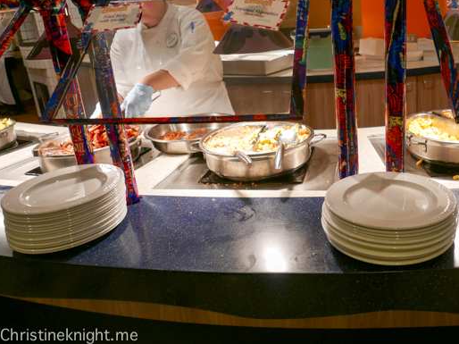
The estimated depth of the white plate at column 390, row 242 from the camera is 1.08 m.
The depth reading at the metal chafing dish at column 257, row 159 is 1.53 m.
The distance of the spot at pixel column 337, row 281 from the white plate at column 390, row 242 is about 0.15 m.
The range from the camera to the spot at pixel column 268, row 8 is 1.25 m.
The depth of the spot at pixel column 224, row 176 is 1.59 m.
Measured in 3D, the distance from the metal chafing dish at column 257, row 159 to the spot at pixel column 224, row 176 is 0.14 m.
